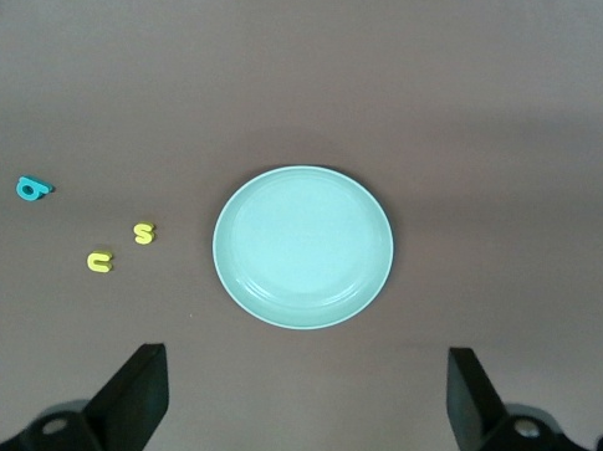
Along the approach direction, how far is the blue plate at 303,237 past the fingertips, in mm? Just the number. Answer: 383
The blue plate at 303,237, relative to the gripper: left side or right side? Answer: left
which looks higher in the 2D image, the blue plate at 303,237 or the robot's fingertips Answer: the blue plate at 303,237
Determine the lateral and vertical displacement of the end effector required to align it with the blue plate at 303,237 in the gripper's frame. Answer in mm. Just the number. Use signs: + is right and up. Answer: [-31, -47]
